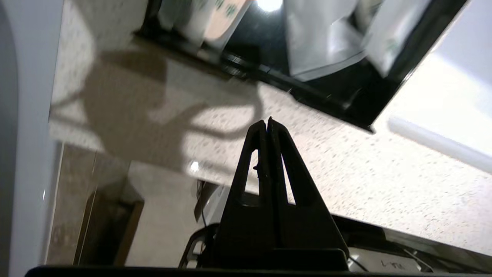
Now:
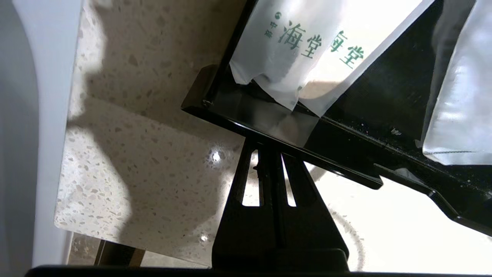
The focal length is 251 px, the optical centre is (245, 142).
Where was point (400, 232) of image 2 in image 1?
[323, 129]
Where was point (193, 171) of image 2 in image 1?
[155, 73]
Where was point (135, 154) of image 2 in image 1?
[110, 60]
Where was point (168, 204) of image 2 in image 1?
[138, 108]
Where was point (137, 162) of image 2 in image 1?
[112, 67]
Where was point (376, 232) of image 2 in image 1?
[304, 129]
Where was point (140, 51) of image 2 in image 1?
out of view
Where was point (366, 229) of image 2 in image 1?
[296, 126]
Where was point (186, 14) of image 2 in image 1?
out of view
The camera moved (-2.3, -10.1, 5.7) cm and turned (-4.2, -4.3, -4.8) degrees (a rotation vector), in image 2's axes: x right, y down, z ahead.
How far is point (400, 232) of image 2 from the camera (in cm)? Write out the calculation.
In image 1: (323, 129)
Lens distortion: small
Corrected for the turn = (323, 129) rotated by (4.2, 4.3, 4.8) degrees = (346, 117)
Parallax in y = 117 - 232 = -115 px
Pixels from centre = 117 - 142 = -25 px
Depth = (focal length × move down - pixels from centre × move ahead) / parallax = (251 × (-10.1) - (-25) × 5.7) / (-115) = (-2535.1 - (-142.5)) / (-115) = -2392.6 / (-115) = 20.8 cm
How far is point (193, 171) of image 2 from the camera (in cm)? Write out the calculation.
In image 1: (155, 73)
Lens distortion: small
Corrected for the turn = (155, 73) rotated by (4.2, 4.3, 4.8) degrees = (181, 48)
Parallax in y = 48 - 171 = -123 px
Pixels from centre = 48 - 142 = -94 px
Depth = (focal length × move down - pixels from centre × move ahead) / parallax = (251 × (-10.1) - (-94) × 5.7) / (-123) = (-2535.1 - (-535.8)) / (-123) = -1999.3 / (-123) = 16.3 cm
